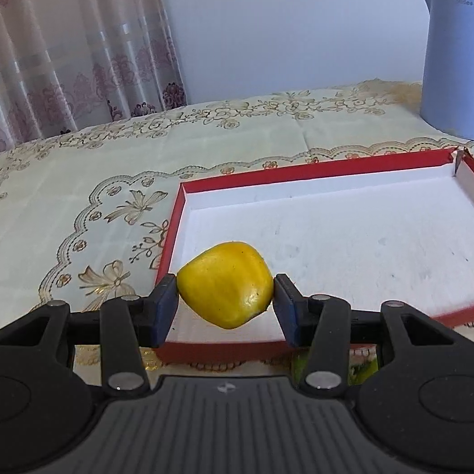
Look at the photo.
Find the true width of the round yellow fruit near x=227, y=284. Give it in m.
Around 0.039 m
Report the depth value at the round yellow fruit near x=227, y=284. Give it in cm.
Around 14.0 cm
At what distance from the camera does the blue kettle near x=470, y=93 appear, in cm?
Around 36.7 cm
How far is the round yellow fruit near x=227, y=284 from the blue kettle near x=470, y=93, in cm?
Around 45.2 cm
